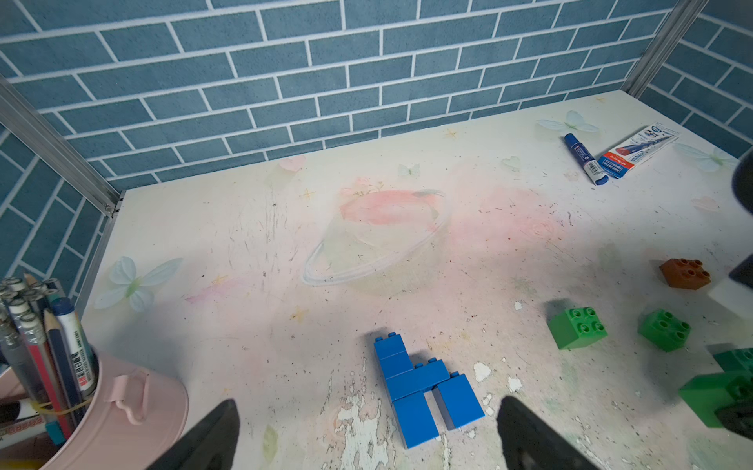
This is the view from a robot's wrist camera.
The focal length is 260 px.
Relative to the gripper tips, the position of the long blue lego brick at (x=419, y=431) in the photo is lower.
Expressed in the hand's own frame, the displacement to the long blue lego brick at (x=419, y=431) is 4.9 cm to the right, 16.5 cm down and 8.7 cm forward.
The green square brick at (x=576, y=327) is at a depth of 28.5 cm.
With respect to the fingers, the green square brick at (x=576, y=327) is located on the right.
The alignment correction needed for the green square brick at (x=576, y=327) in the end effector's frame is 22.5 cm to the right and 10.9 cm down.
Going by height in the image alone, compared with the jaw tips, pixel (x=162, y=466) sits lower.
